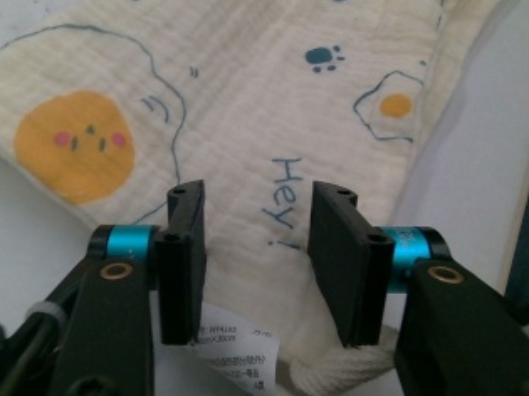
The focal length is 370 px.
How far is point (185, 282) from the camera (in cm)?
7.2
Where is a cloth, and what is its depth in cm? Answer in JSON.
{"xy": [246, 94], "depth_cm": 13.9}
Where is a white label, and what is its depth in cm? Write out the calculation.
Position in the image: (232, 346)
Edges: (224, 373), (251, 323)
Apparent span = sqrt((251 - 224)**2 + (373 - 323)**2) = 57 px
Real span ~ 1.2 cm
Distance from the camera = focal length * real span / apparent span = 370 * 1.2 / 57 = 7.8 cm
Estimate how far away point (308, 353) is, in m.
0.087
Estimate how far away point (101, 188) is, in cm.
10.9
